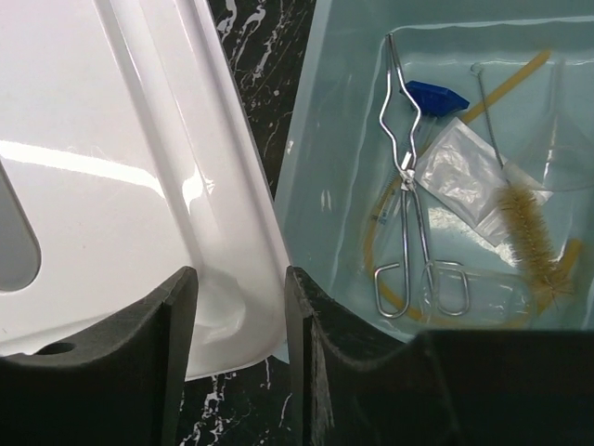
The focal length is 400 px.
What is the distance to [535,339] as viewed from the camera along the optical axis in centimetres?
3.5

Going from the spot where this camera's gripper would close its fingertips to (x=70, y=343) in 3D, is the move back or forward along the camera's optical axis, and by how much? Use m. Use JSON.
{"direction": "back", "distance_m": 0.074}

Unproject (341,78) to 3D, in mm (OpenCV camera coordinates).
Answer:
(32, -107, 303)

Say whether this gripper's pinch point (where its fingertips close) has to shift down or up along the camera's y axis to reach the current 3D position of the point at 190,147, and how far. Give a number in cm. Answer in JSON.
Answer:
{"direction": "up", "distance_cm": 4.6}

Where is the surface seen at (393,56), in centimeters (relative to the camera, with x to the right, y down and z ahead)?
(8.0, -14.0, 34.6)

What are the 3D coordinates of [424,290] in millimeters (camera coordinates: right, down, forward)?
(109, 58, 359)

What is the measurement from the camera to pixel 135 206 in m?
0.144

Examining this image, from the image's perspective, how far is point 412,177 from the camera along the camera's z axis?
360 mm

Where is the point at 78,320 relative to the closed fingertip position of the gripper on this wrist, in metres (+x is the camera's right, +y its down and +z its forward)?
(-0.066, 0.020, 0.006)

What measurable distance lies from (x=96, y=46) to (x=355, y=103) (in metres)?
0.234

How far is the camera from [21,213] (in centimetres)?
14.5

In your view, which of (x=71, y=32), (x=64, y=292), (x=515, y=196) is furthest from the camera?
(x=515, y=196)

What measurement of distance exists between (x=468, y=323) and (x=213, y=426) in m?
0.291

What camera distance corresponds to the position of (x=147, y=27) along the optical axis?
130 millimetres

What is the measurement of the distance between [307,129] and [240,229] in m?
0.147

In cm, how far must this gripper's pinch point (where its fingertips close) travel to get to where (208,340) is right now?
3.0

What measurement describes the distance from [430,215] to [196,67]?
0.904ft

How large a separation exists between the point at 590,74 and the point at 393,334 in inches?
10.03

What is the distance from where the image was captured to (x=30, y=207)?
5.69 inches

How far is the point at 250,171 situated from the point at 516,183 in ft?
0.895

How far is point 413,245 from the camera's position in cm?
36.5

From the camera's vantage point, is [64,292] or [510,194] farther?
[510,194]

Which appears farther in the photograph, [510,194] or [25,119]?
[510,194]

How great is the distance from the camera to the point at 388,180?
37.8cm

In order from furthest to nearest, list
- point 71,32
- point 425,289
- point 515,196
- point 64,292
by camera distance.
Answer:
point 425,289 > point 515,196 > point 64,292 > point 71,32

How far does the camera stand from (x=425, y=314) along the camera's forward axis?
0.356 m

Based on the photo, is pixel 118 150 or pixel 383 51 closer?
pixel 118 150
